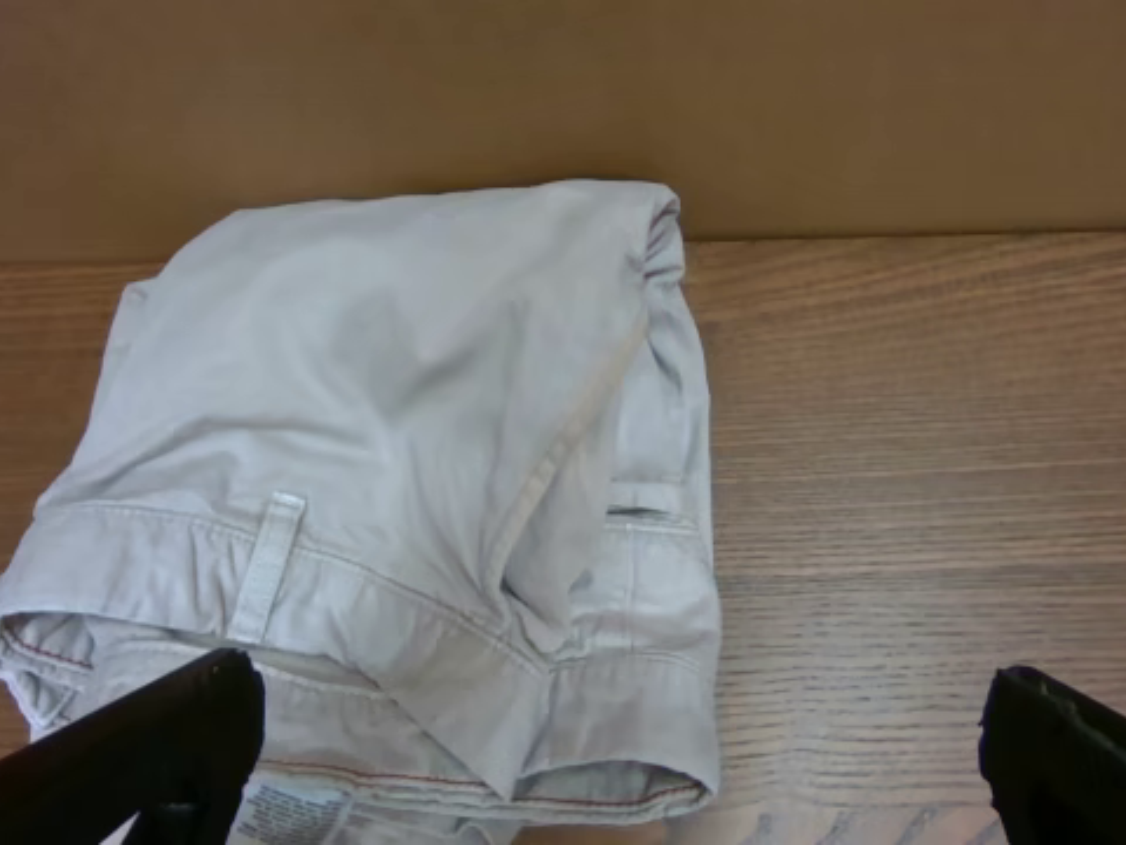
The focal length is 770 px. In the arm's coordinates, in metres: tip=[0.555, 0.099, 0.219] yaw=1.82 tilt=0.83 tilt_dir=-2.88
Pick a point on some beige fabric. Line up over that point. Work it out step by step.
Beige fabric: pixel (376, 494)
Going straight down, the gripper lands at: (626, 715)
Gap right in the image ≈ -0.098 m
Gap up in the image ≈ 0.079 m
Image right, in the arm's axes = (cos(yaw), sin(yaw)) = (cos(1.82), sin(1.82)) = (-0.247, 0.969)
Image up, in the arm's axes = (-sin(yaw), cos(yaw)) = (-0.969, -0.247)
Move = gap right × image right + gap up × image up = -0.098 × (-0.247, 0.969) + 0.079 × (-0.969, -0.247) = (-0.052, -0.114) m
Goal = tip + move = (0.555, 0.099) + (-0.052, -0.114) = (0.503, -0.015) m
Distance to move = √((-0.052)² + (-0.114)²) = 0.125 m
Lined up before moving (within 0.02 m)? 0.125 ≥ 0.02, so no
